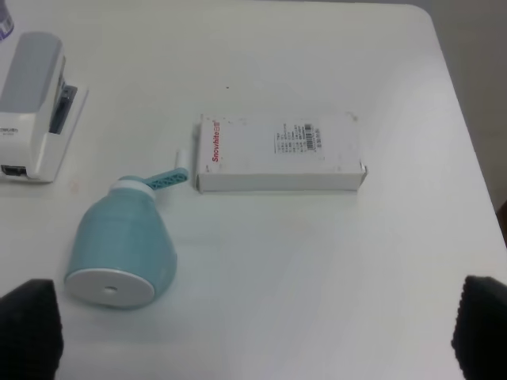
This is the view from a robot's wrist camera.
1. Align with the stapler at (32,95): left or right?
I'm going with left.
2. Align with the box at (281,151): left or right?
I'm going with right.
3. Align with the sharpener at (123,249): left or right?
I'm going with left.
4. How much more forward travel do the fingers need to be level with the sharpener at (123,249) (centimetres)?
It's 18.0 cm.
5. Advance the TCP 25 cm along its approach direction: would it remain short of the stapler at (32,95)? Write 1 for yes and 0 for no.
1
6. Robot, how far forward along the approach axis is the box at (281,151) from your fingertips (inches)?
12.9 in along the approach axis.
